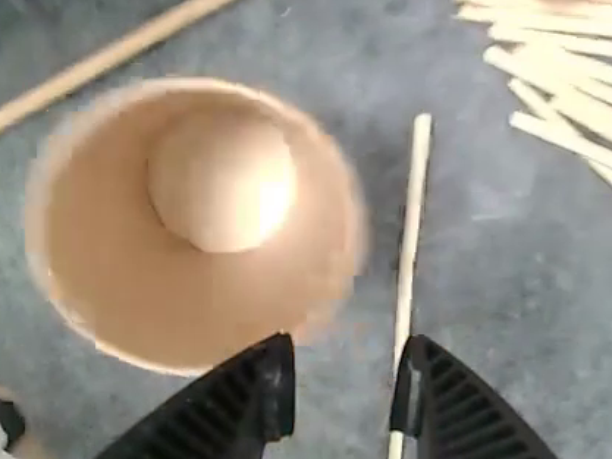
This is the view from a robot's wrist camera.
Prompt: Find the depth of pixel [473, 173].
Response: 26.4cm.

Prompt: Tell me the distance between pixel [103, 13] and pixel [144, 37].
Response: 1.5cm.

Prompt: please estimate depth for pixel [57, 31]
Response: 22.9cm.

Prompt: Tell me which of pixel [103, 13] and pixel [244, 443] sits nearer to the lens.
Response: Pixel [244, 443].

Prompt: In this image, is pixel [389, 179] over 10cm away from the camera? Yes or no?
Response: Yes.

